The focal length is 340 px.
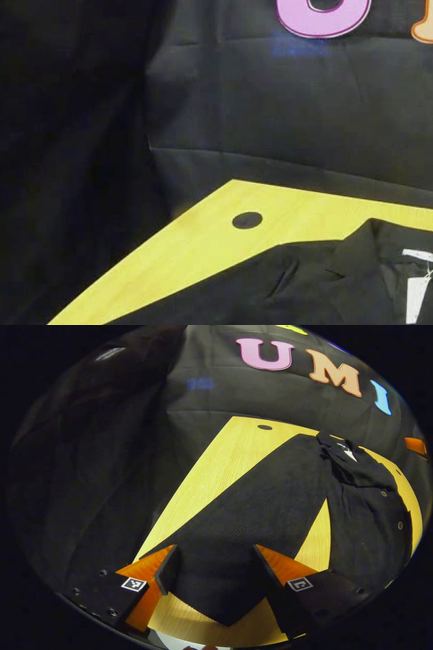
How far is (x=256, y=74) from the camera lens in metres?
0.884

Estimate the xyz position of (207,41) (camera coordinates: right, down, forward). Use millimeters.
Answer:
(-64, -398, 966)

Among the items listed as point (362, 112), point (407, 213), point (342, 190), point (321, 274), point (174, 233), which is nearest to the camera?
point (321, 274)

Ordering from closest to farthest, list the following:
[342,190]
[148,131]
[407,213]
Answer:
[407,213] → [342,190] → [148,131]

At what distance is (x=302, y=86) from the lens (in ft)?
2.616

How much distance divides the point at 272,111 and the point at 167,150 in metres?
0.473

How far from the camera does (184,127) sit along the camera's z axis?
1.133 m

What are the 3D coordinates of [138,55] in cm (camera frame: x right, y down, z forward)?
(-28.6, -37.7, 103.0)

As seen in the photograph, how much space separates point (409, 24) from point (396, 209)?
17.01 inches

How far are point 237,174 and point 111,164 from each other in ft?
1.362

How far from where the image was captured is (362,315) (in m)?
0.318

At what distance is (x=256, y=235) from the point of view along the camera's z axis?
54.4cm

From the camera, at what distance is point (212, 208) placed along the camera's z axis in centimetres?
67.5

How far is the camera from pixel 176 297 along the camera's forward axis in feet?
1.383

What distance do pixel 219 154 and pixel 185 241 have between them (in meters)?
0.540

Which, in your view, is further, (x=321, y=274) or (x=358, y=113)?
(x=358, y=113)

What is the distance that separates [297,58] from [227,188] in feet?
1.238

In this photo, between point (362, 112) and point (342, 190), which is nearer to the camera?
point (362, 112)

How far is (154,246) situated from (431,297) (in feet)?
1.461

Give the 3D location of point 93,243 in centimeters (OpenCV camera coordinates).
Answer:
(-42.1, 25.0, 102.5)

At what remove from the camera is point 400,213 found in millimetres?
521

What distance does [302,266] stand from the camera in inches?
17.41

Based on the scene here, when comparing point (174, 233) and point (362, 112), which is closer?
point (174, 233)
